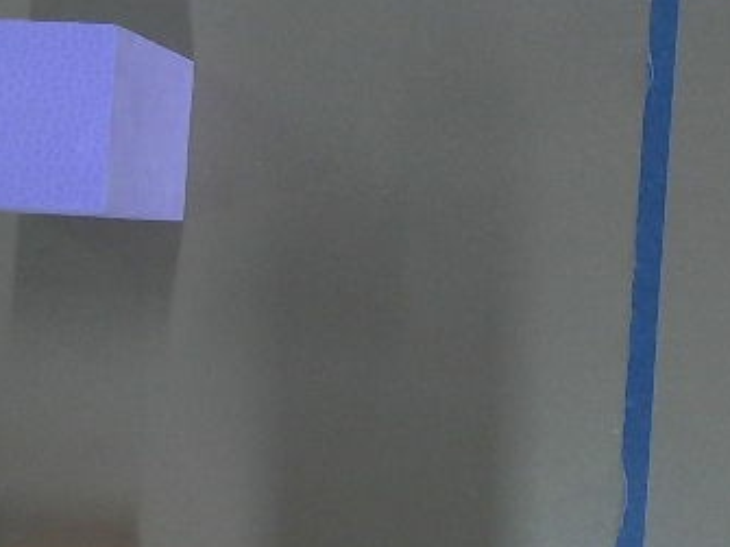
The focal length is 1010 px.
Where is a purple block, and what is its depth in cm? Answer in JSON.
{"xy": [62, 118], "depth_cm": 32.0}
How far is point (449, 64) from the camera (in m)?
0.37
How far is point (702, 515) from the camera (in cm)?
36.0
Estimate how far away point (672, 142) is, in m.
0.36
